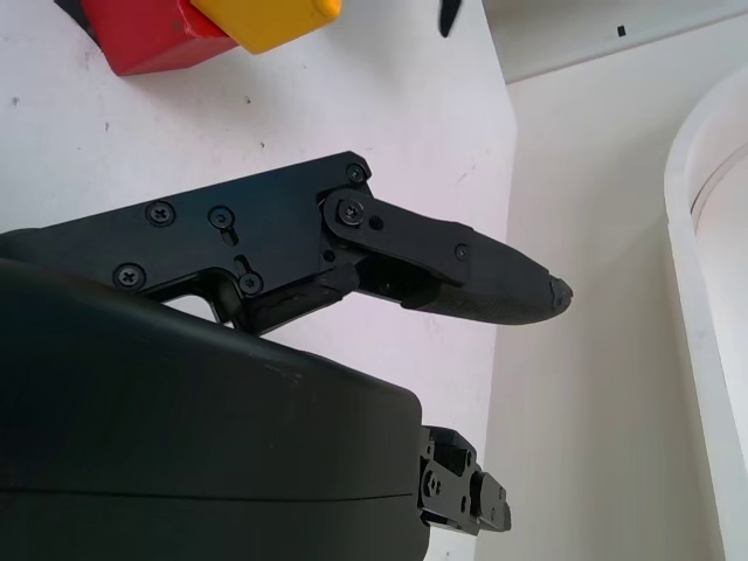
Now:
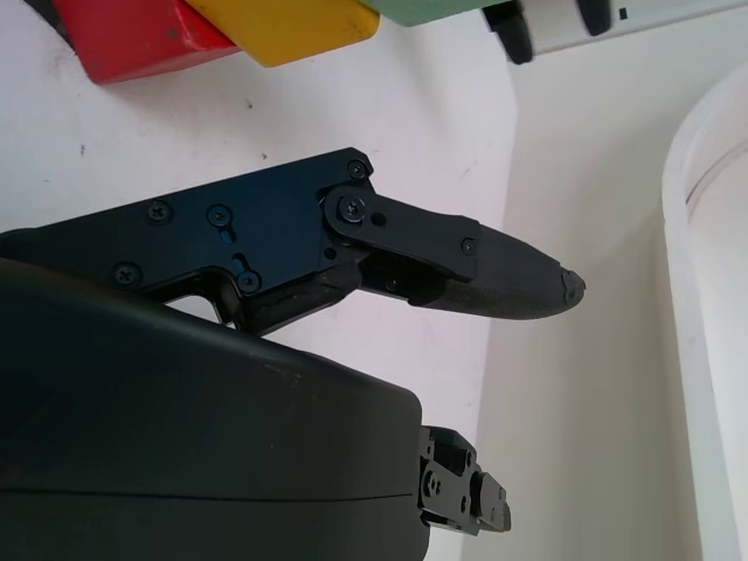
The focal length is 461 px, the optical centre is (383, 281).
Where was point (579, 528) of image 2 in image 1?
[596, 531]
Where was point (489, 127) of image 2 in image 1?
[488, 137]
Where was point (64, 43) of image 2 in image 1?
[93, 42]
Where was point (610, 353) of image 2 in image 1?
[621, 355]
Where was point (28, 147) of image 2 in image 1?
[63, 121]
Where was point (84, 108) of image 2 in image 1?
[108, 93]
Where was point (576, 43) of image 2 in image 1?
[578, 59]
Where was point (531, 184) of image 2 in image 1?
[537, 194]
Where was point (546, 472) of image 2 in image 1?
[561, 475]
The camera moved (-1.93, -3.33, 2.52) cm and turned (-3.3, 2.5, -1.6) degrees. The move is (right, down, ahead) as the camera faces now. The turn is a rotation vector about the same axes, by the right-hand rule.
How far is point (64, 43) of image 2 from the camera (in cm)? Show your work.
In image 1: (93, 42)
Lens distortion: small
Without the rotation = (93, 42) rotated by (3.3, -2.5, 1.6) degrees = (61, -9)
Parallax in y = -9 - 43 = -52 px
Pixels from centre = -9 - 281 = -290 px
Depth = (focal length * move down - pixels from centre * move ahead) / parallax = (461 * (-3.33) - (-290) * 2.52) / (-52) = (-1535.13 - (-730.8)) / (-52) = -804.33 / (-52) = 15.5 cm
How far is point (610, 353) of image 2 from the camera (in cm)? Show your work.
In image 1: (621, 355)
Lens distortion: small
Without the rotation = (621, 355) rotated by (3.3, -2.5, 1.6) degrees = (593, 333)
Parallax in y = 333 - 353 = -20 px
Pixels from centre = 333 - 281 = 52 px
Depth = (focal length * move down - pixels from centre * move ahead) / parallax = (461 * (-3.33) - 52 * 2.52) / (-20) = (-1535.13 - 131.04) / (-20) = -1666.17 / (-20) = 83.3 cm
